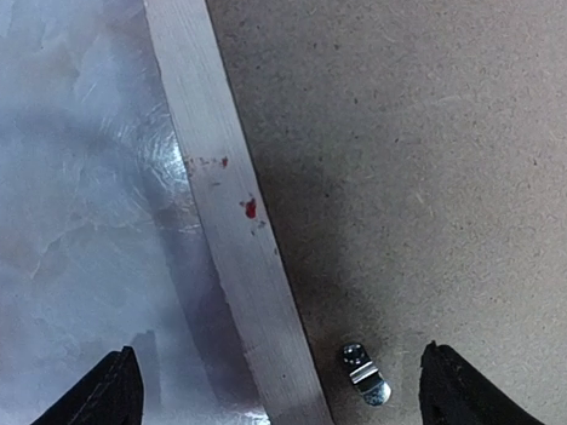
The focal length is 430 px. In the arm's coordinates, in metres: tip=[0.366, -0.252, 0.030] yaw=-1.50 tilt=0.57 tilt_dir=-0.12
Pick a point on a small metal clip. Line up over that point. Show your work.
Small metal clip: pixel (365, 375)
Where the gripper would land: (277, 369)
Gap right in the picture ≈ 0.026 m
Gap up in the picture ≈ -0.008 m
Picture right, in the arm's axes = (cos(yaw), sin(yaw)) = (cos(-1.50), sin(-1.50)) = (0.071, -0.997)
Picture up, in the arm's axes = (-sin(yaw), cos(yaw)) = (0.997, 0.071)
Move = gap right × picture right + gap up × picture up = 0.026 × (0.071, -0.997) + (-0.008) × (0.997, 0.071) = (-0.006, -0.026) m
New position = tip + move = (0.366, -0.252) + (-0.006, -0.026) = (0.360, -0.278) m
Distance to move = √((-0.006)² + (-0.026)²) = 0.027 m
Lined up to begin with (within 0.02 m)? 0.027 ≥ 0.02, so no
